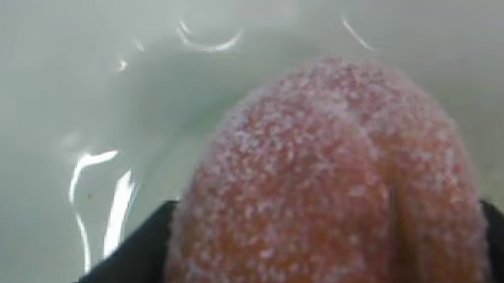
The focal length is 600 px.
### Am I, at my fingertips, closer than 0.02 meters to the bread near 326,240?
[1] Yes
[2] No
2

